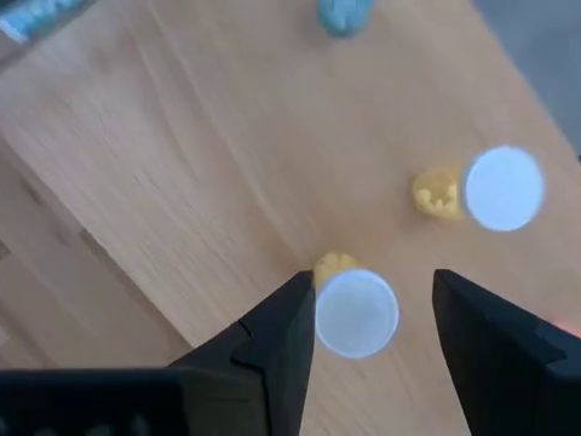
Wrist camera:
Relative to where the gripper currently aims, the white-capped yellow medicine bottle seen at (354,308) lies 0.8 cm left and 1.1 cm down.
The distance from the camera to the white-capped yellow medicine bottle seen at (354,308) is 11.7 cm.
